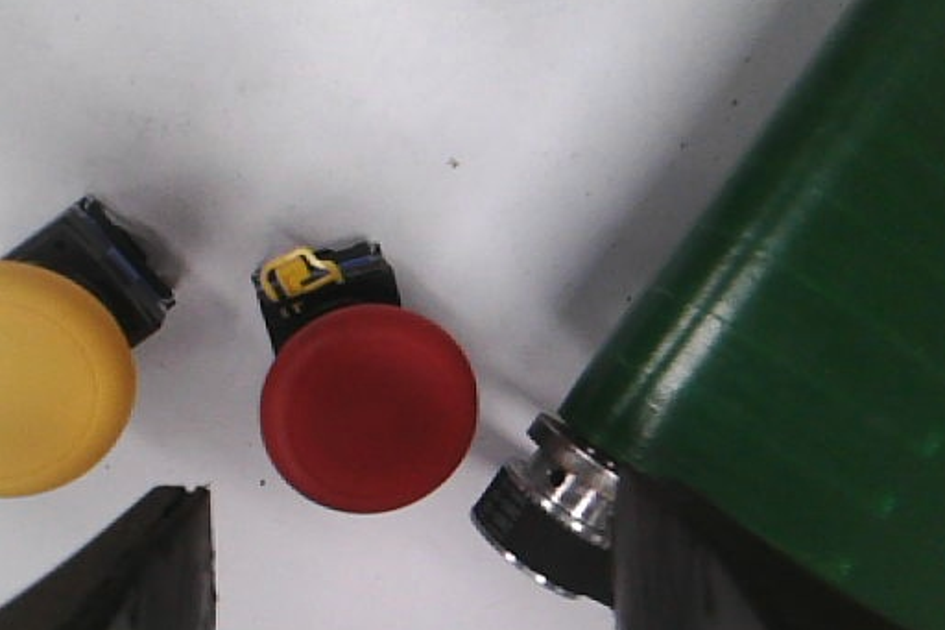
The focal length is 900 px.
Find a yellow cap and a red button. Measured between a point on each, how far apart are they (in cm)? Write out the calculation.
Yellow cap: pixel (2, 374), depth ≈ 14.0 cm
Red button: pixel (368, 401), depth ≈ 15.8 cm
Gap in the image plane ≈ 5.5 cm
Depth gap = 15.8 − 14.0 = 1.8 cm
Straight-line distance = √(gap in the image plane² + depth gap²) = √(5.5² + 1.8²) = 5.8 cm
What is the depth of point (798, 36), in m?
0.232
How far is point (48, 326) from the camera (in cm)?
14.0
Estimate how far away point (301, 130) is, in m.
0.215
